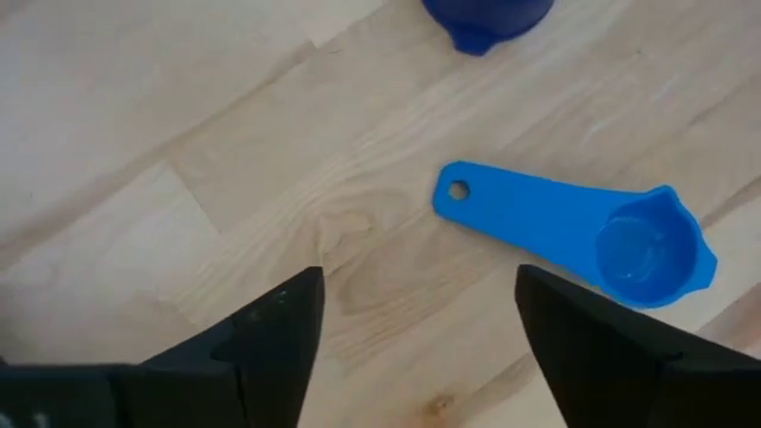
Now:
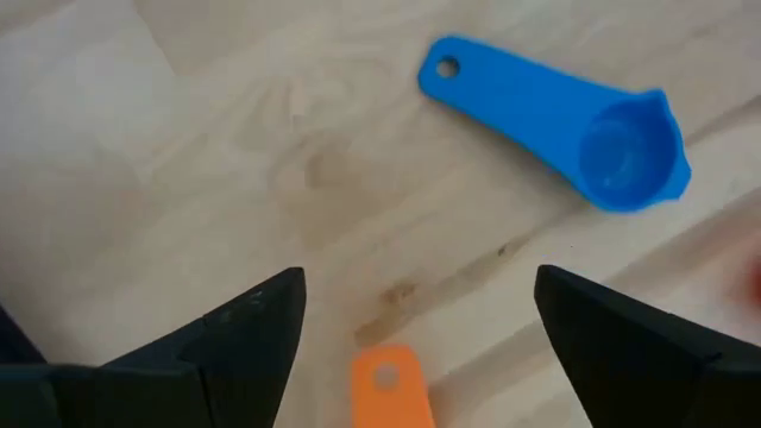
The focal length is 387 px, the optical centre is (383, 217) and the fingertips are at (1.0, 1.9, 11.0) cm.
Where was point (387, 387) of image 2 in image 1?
out of view
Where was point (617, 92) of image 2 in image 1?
[624, 194]
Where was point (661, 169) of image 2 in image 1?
[683, 261]
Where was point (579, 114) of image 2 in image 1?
[589, 222]
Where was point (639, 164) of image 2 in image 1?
[658, 259]
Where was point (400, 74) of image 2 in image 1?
[414, 200]
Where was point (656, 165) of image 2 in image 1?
[678, 258]
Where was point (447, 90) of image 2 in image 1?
[461, 211]
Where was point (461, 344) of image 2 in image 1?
out of view
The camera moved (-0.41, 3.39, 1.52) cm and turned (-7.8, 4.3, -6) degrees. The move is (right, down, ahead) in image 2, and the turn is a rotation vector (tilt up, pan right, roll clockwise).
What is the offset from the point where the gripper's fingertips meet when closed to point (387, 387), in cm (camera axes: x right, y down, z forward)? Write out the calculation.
Match in image 1: out of view, so can't triangulate
Estimated depth ≈ 16.0 cm
Right of the camera = (x - centre x) · depth / focal length = (387 - 383) · 16.0 / 387 = 0.2 cm
Down from the camera = (y - centre y) · depth / focal length = (387 - 217) · 16.0 / 387 = 7.0 cm
Offset = (right, down, depth) - fingertips = (0.2, 7.0, 16.0) - (1.0, 1.9, 11.0) = (-0.8, 5.1, 5.0) cm
If I closed now, would that point be between the fingertips? no
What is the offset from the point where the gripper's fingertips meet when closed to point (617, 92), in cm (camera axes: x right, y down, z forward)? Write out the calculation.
Match in image 1: (624, 194)
Lens distortion: small
With the camera's turn undone = (624, 194) rotated by (7.8, -4.3, 6) degrees = (592, 166)
Disparity in y = 166 - 92 = 74 px
Pixels from centre = 166 - 217 = -51 px
Depth = (focal length · move down - pixels from centre · move ahead) / disparity = (387 · 3.39 - (-51) · 1.52) / 74 = (1311.93 - (-77.52)) / 74 = 1389.45 / 74 = 18.8 cm
Right of the camera ≈ 11.5 cm
Down from the camera ≈ -6.2 cm
Offset = (right, down, depth) - fingertips = (11.5, -6.2, 18.8) - (1.0, 1.9, 11.0) = (10.5, -8.1, 7.8) cm
If I closed now, would that point be between the fingertips? no
